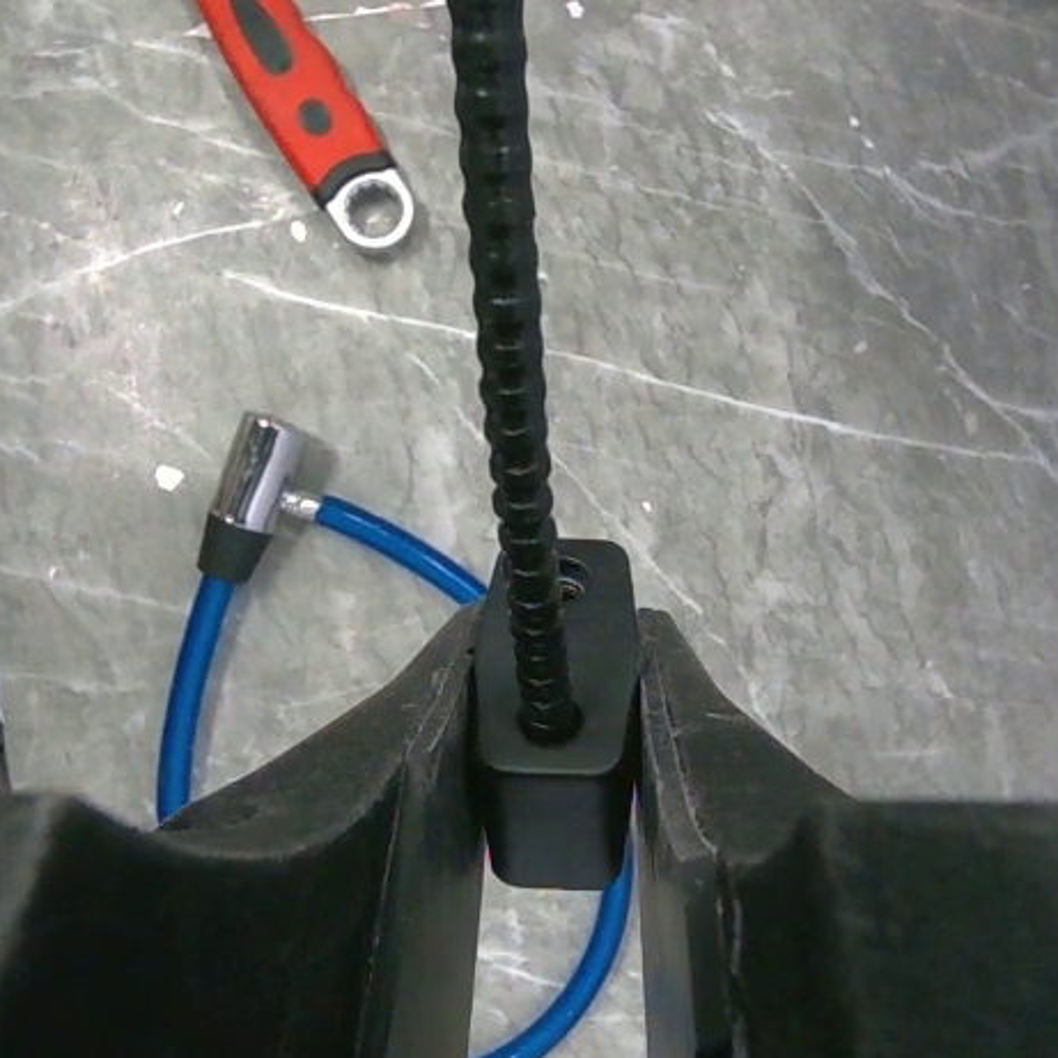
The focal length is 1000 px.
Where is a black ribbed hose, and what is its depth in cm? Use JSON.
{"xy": [515, 439], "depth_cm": 9.3}
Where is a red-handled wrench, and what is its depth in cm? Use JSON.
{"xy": [290, 79], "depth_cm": 37.4}
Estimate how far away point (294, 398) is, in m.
0.382
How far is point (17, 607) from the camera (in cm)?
36.9
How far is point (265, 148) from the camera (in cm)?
38.7
